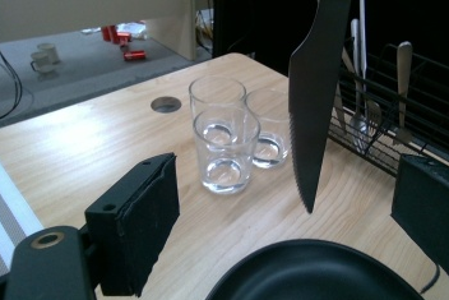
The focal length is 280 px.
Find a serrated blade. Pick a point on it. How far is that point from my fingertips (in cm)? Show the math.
Where the fingertips would meet: pixel (284, 171), depth ≈ 11.4 cm
Serrated blade: pixel (313, 96), depth ≈ 12.7 cm
Ahead = object depth − fingertip depth = 12.7 − 11.4 = 1.3 cm
Right of the fingertips ≈ 1.4 cm
Down from the fingertips ≈ -3.3 cm
Total distance = √(ahead² + right² + down²) = √(1.3² + 1.4² + (-3.3)²) = 3.8 cm
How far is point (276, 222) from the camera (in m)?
0.321
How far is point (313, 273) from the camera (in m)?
0.259
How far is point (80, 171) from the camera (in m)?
0.338
